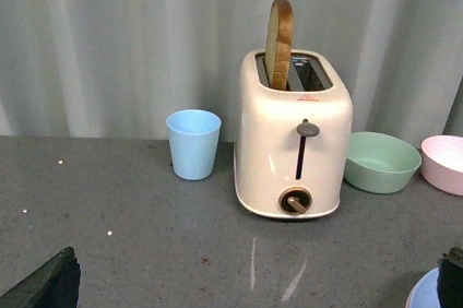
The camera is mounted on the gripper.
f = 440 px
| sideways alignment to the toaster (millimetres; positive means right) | 74 |
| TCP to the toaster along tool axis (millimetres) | 362 |
